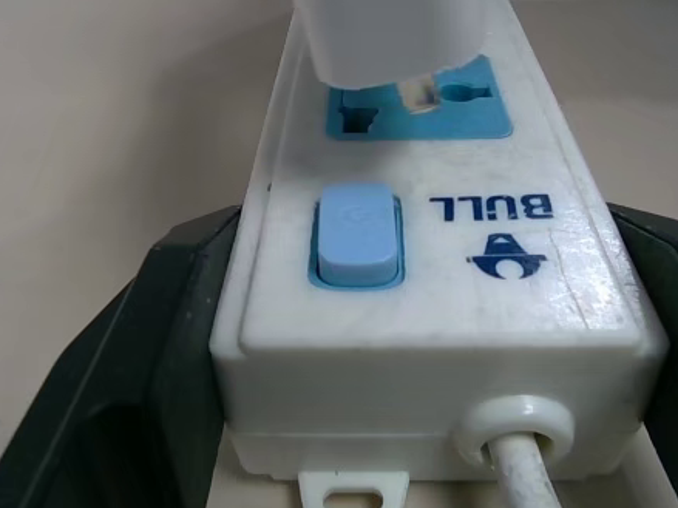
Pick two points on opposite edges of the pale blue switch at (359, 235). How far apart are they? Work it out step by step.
Actual size ≈ 1.1 cm
Opposite edges: (317, 235), (397, 235)
Size in pixels = 397 − 317 = 80 px
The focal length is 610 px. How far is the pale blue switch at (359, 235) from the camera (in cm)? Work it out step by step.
Distance = focal length × actual size / size in pixels = 610 × 1.1 / 80 = 8.4 cm
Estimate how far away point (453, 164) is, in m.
0.100
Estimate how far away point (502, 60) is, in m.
0.129
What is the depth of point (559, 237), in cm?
8.6
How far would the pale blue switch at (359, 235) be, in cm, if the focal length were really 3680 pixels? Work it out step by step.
Distance = focal length × actual size / size in pixels = 3680 × 1.1 / 80 = 50.6 cm
